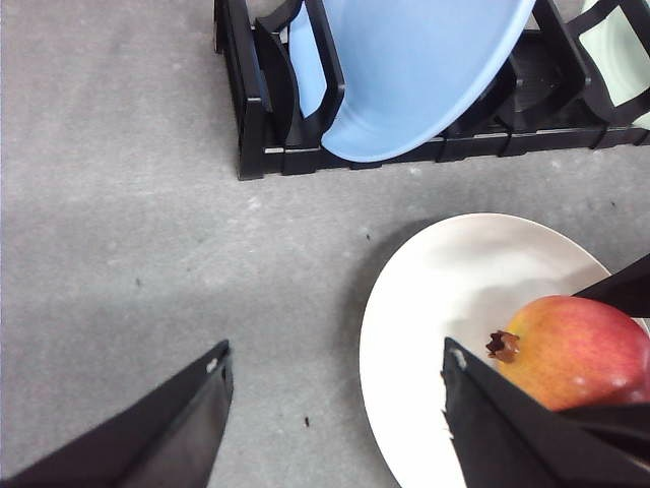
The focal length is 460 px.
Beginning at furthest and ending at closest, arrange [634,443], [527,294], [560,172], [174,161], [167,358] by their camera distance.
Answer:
1. [560,172]
2. [527,294]
3. [174,161]
4. [167,358]
5. [634,443]

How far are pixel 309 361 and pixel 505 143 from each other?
0.749 feet

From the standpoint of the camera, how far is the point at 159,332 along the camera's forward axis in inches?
10.30

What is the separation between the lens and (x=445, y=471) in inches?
10.31

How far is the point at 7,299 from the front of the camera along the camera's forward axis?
24.9 centimetres

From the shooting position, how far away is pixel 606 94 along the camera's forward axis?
39.3 centimetres

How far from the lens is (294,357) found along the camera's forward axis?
27.5cm

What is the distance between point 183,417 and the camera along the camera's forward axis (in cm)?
8.9

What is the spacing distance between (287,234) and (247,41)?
117 millimetres

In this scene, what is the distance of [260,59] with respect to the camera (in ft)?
1.100

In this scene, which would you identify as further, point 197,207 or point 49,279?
point 197,207

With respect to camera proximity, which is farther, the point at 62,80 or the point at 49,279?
the point at 62,80

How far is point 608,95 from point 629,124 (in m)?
0.030

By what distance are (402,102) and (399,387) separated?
0.172 metres

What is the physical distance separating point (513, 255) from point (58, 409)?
292mm

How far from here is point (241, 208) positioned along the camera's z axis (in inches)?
11.93

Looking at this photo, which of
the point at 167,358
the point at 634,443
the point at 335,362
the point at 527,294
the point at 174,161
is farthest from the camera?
the point at 527,294

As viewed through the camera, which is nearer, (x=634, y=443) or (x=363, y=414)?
(x=634, y=443)

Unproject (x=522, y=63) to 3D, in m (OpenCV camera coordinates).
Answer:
(0.159, -0.155, 0.399)

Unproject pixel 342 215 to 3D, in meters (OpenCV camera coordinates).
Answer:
(0.003, -0.020, 0.320)

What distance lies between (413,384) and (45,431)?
0.651ft

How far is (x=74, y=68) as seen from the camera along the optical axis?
1.025ft

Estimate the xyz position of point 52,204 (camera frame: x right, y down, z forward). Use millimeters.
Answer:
(-169, -23, 274)
